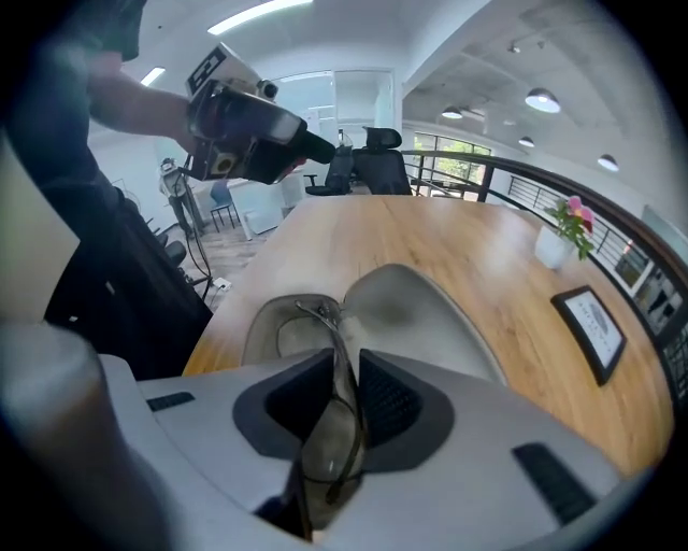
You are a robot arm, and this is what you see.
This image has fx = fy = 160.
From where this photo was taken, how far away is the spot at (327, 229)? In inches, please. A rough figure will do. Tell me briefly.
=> Looks like 13 in.
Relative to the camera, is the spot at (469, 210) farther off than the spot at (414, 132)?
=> Nope
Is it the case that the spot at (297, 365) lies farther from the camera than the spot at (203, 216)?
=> Nope
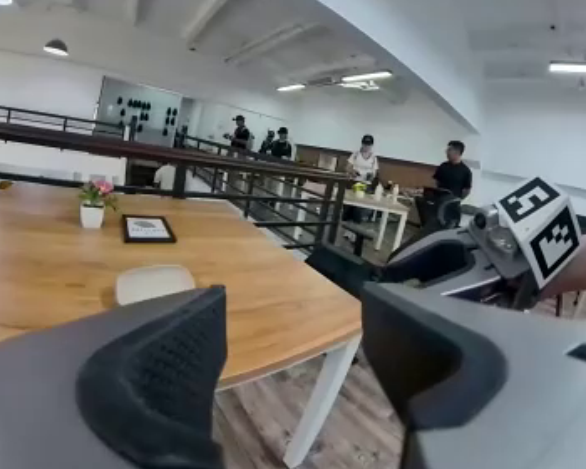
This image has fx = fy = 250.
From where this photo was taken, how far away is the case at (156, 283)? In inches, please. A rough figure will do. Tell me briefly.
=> Looks like 19 in.
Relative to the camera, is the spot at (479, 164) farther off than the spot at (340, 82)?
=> Nope
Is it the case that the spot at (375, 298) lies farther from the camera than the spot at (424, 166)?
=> Nope
